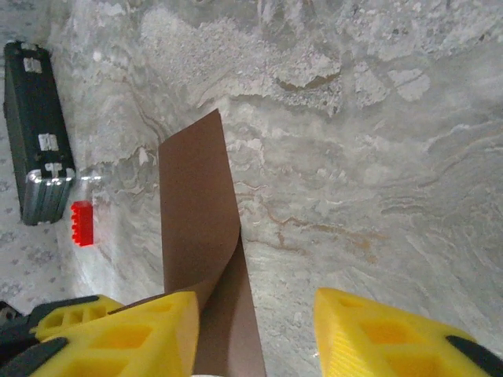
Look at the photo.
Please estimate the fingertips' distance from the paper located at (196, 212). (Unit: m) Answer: roughly 0.152 m
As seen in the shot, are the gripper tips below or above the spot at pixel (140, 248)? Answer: below
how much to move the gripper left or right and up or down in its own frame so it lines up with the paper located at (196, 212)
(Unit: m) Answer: left 0.044 m and down 0.046 m
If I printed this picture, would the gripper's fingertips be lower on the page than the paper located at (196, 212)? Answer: yes
